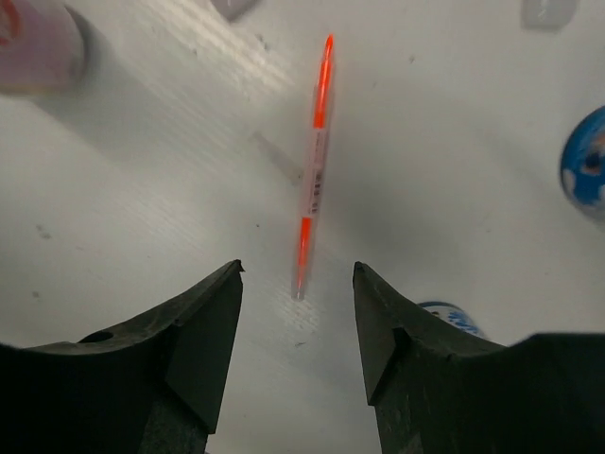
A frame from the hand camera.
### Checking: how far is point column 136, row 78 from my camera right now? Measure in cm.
Approximately 18.6 centimetres

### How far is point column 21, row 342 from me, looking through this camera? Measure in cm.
Approximately 22.5 centimetres

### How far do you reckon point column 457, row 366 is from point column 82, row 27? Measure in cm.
Approximately 21.6 centimetres

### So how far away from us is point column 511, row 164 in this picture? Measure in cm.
Approximately 21.1 centimetres

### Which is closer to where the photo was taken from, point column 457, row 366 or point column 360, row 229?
Point column 457, row 366

